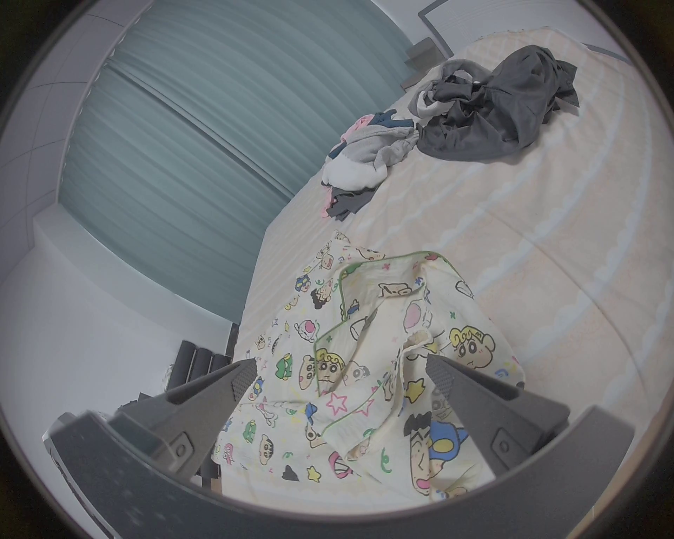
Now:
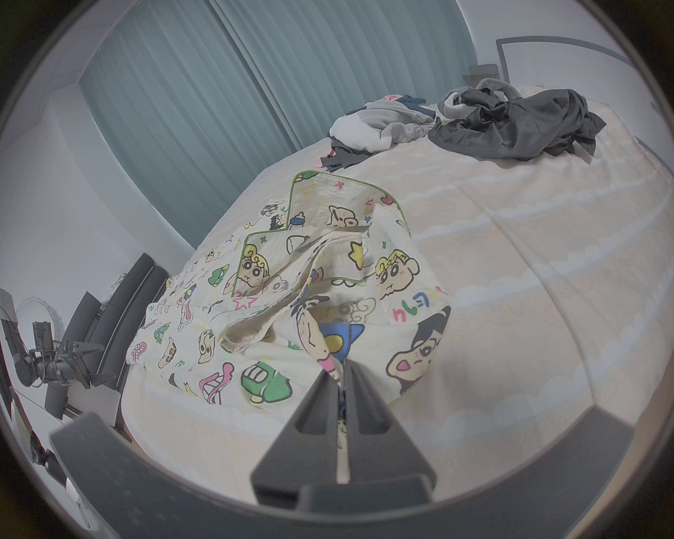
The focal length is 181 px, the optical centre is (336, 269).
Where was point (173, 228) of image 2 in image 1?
[202, 308]
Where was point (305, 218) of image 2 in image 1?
[359, 302]
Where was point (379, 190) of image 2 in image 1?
[423, 253]
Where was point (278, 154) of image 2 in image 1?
[274, 208]
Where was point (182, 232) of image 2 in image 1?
[212, 309]
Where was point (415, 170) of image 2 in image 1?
[431, 198]
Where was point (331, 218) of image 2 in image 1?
[382, 291]
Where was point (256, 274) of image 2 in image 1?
[334, 370]
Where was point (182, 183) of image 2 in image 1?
[195, 265]
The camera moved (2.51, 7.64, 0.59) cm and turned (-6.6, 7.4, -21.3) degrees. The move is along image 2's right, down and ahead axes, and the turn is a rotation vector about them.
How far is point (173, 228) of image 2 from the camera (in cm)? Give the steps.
In image 1: (202, 308)
Lens distortion: too large to triangulate
Estimated depth ≈ 157.3 cm
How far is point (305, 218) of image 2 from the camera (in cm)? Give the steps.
In image 1: (359, 302)
Lens distortion: small
Corrected for the turn = (359, 302) rotated by (6.6, -7.4, 21.3) degrees = (326, 283)
Disparity in y = 283 − 218 = 65 px
Pixels from centre = 283 − 269 = 14 px
Depth = (focal length × move down − pixels from centre × move ahead) ÷ disparity = (181 × 7.64 − 14 × 0.59) ÷ 65 = (1382.84 − 8.26) ÷ 65 = 1374.58 ÷ 65 = 21.1 cm
